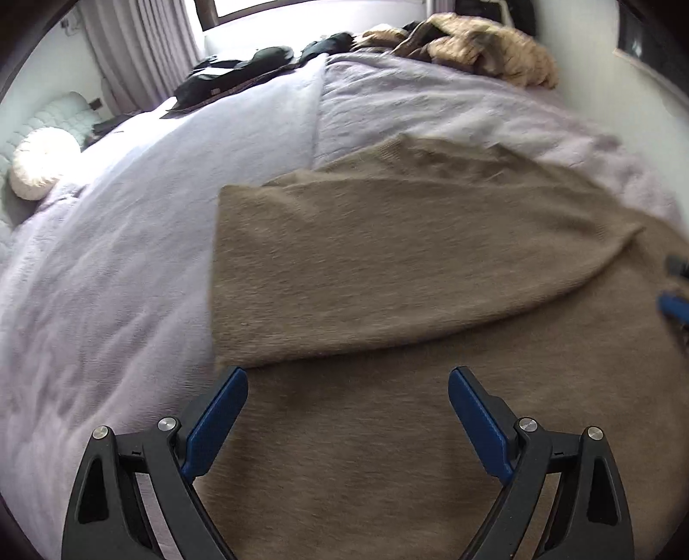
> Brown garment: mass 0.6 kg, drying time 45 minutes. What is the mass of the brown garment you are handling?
0.6 kg
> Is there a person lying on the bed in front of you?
No, nobody is there.
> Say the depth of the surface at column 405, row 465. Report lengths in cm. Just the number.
10
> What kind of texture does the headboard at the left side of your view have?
Tufted and padded
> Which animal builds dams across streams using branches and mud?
The beaver
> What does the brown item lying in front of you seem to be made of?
It seems to be made of soft knitted fabric.
